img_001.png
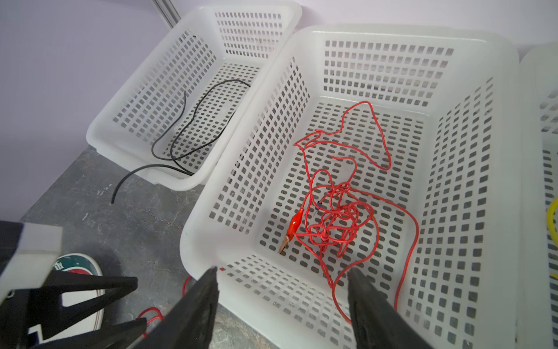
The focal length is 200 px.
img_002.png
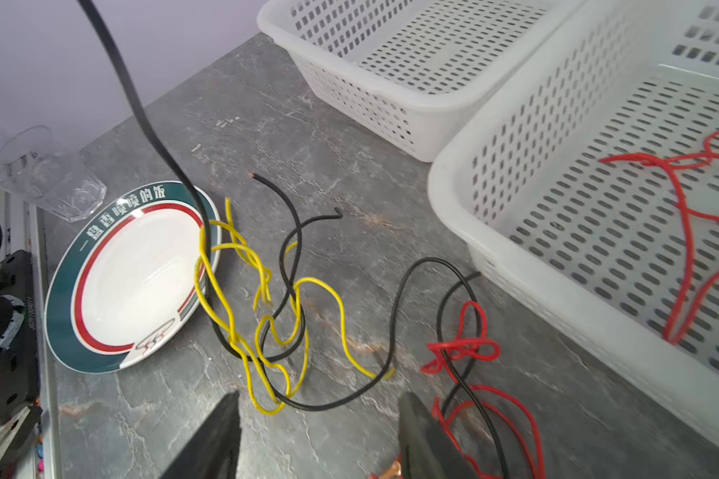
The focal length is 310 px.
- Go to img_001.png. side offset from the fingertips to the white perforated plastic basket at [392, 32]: right by 14.8 centimetres
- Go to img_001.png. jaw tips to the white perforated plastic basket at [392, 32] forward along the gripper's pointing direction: 23.9 centimetres
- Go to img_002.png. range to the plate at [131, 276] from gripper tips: 31.4 centimetres
